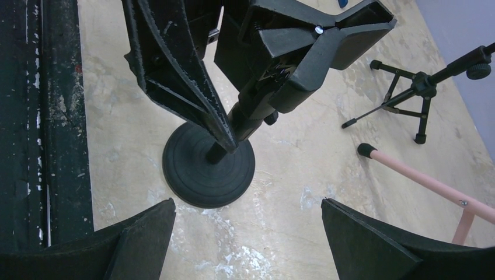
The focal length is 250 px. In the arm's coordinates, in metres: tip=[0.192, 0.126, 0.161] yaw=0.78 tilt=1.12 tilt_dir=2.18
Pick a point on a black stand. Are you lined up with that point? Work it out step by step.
Black stand: at (471, 63)
Spot straight below the gripper: (201, 220)
Offset right in the picture ≈ 0.287 m
Offset up in the picture ≈ 0.176 m
Picture right, in the arm's axes = (cos(yaw), sin(yaw)) = (cos(0.78), sin(0.78)) = (0.711, 0.703)
Picture up, in the arm's axes = (-sin(yaw), cos(yaw)) = (-0.703, 0.711)
Move = offset right · picture right + offset up · picture up = 0.287 · (0.711, 0.703) + 0.176 · (-0.703, 0.711) = (0.080, 0.327) m
Target = tip + move = (0.192, 0.126) + (0.080, 0.327) = (0.272, 0.453) m
Length of the move = √(0.080² + 0.327²) = 0.337 m
Lined up (within 0.02 m)? 0.337 ≥ 0.02, so no
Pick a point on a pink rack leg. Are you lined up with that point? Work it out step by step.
Pink rack leg: at (466, 220)
Spot straight below the gripper: (201, 220)
Offset right in the picture ≈ 0.257 m
Offset up in the picture ≈ -0.004 m
Picture right, in the arm's axes = (cos(yaw), sin(yaw)) = (cos(0.78), sin(0.78)) = (0.711, 0.703)
Picture up, in the arm's axes = (-sin(yaw), cos(yaw)) = (-0.703, 0.711)
Move = offset right · picture right + offset up · picture up = 0.257 · (0.711, 0.703) + (-0.004) · (-0.703, 0.711) = (0.186, 0.178) m
Target = tip + move = (0.192, 0.126) + (0.186, 0.178) = (0.378, 0.304) m
Length of the move = √(0.186² + 0.178²) = 0.257 m
Lined up (within 0.02 m)? 0.257 ≥ 0.02, so no
